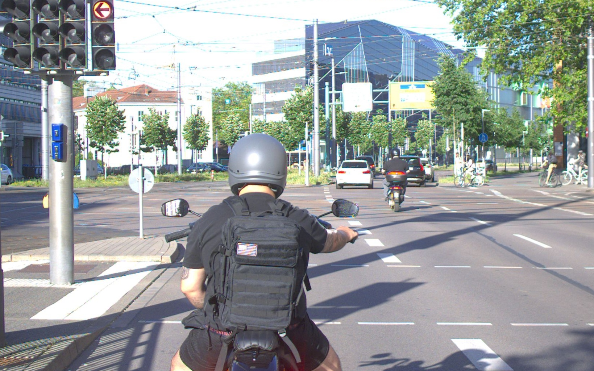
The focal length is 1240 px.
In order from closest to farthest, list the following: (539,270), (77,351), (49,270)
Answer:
(77,351) → (49,270) → (539,270)

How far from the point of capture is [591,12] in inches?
2389

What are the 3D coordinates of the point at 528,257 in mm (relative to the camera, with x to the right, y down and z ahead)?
(3514, 1089, 18880)

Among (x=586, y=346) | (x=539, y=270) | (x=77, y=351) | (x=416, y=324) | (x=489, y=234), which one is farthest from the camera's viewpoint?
(x=489, y=234)

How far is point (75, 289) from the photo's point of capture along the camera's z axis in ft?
44.9

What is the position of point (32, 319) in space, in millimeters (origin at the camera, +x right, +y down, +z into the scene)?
(-2392, 1200, 11257)

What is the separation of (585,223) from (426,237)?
6.02 m

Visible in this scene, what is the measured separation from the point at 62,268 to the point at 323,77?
58705 mm

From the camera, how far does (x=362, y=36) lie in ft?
142

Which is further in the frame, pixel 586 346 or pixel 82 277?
pixel 82 277

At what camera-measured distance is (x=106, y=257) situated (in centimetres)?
1711

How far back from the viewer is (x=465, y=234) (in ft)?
78.1

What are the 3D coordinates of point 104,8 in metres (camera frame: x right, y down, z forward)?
(-2.13, -1.95, 13.73)

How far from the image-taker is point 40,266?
1642 cm

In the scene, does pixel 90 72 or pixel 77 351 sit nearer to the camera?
pixel 77 351

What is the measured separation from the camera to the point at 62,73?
1370cm

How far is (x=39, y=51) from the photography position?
13.6 metres

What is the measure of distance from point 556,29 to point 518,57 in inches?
139

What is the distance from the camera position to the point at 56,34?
13614mm

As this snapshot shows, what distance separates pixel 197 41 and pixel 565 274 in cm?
3253

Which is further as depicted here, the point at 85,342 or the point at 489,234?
the point at 489,234

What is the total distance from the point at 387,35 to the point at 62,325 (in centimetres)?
3320

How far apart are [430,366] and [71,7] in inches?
262
